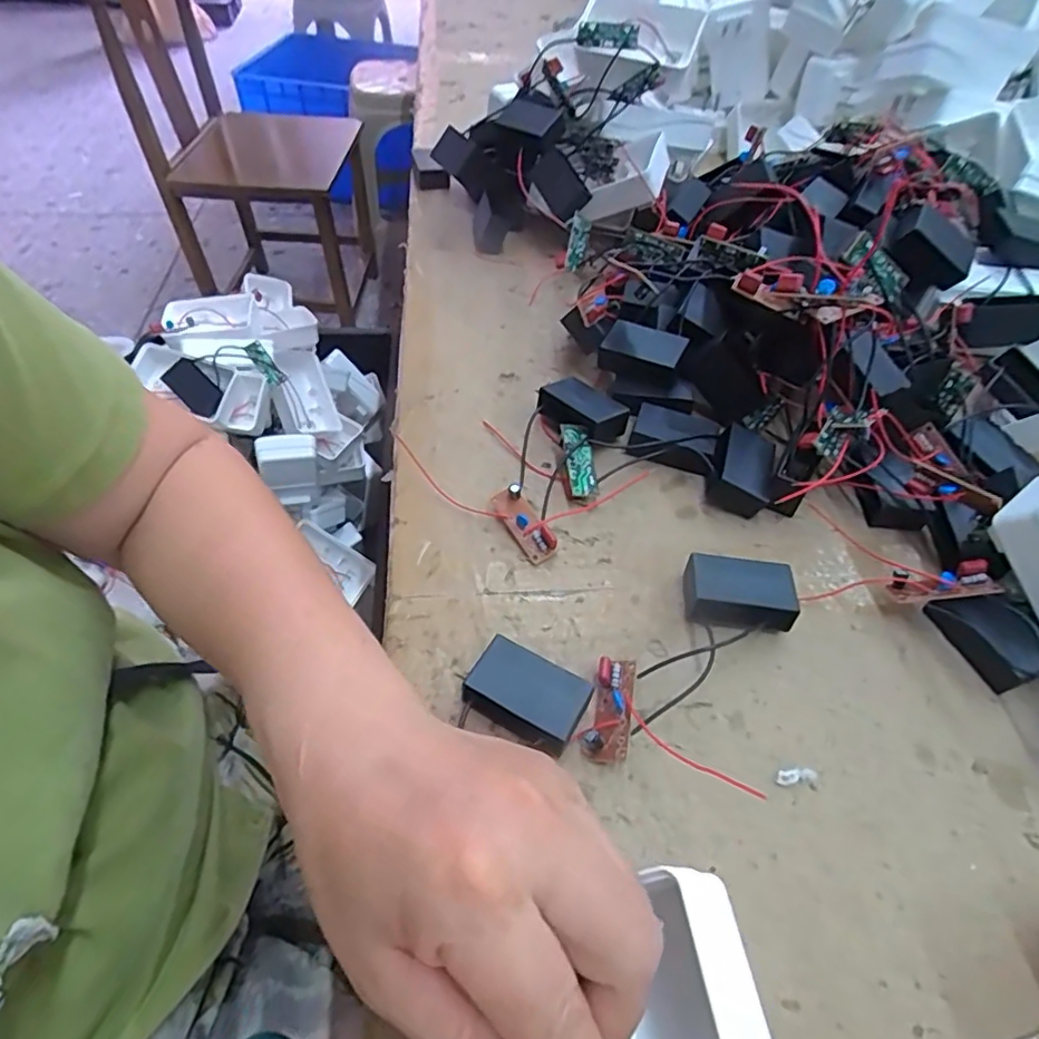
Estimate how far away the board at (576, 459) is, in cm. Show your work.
Endpoints: (573, 424), (583, 502)
Actual span ≈ 4.3 cm
Span in pixels = √((583 − 573)² + (502 − 424)²) = 79 px
Focal length ≈ 630 px
Depth = focal length × actual span / span in pixels = 630 × 4.3 / 79 = 34.3 cm
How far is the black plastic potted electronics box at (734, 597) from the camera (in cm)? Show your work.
Endpoints: (682, 588), (799, 599)
Actual span ≈ 5.6 cm
Span in pixels = √((799 − 682)² + (599 − 588)²) = 118 px
Depth = focal length × actual span / span in pixels = 630 × 5.6 / 118 = 29.9 cm
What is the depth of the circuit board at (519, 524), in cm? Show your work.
Endpoints: (499, 491), (549, 559)
Actual span ≈ 4.3 cm
Span in pixels = √((549 − 499)² + (559 − 491)²) = 84 px
Depth = focal length × actual span / span in pixels = 630 × 4.3 / 84 = 32.2 cm
